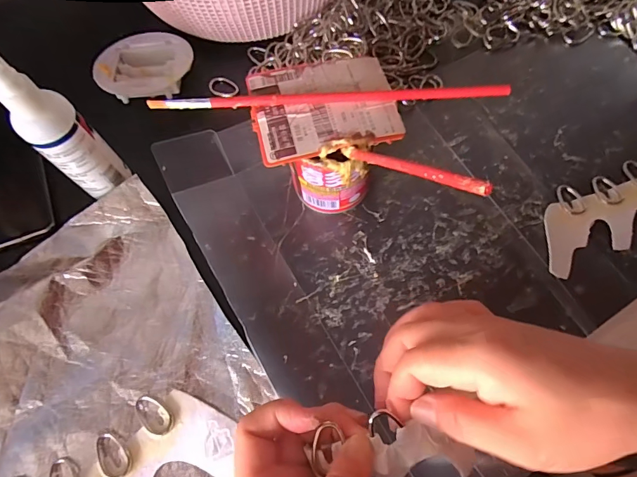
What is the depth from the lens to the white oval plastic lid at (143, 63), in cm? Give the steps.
Edge pixels: (92, 71), (193, 60)
Physical size across the view ≈ 9.5 cm
Apparent size = √((193 − 92)² + (71 − 60)²) = 102 px
Focal length ≈ 410 px
Distance = focal length × physical size / apparent size = 410 × 9.5 / 102 = 38.2 cm
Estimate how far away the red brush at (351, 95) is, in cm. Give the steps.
Edge pixels: (147, 107), (511, 91)
Physical size across the view ≈ 25.9 cm
Apparent size = √((511 − 147)² + (107 − 91)²) = 364 px
Distance = focal length × physical size / apparent size = 410 × 25.9 / 364 = 29.2 cm
